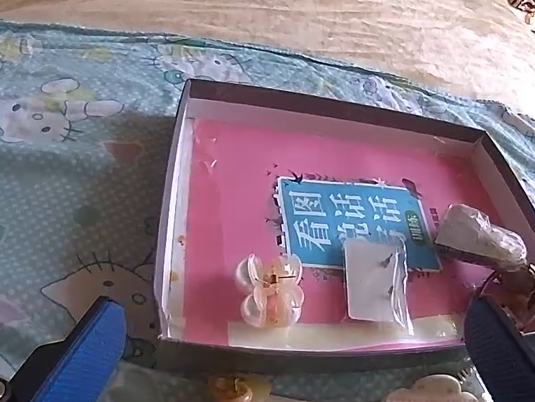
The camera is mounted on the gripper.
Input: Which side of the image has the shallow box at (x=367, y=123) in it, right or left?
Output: right
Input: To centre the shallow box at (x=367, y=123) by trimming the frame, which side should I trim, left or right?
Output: left
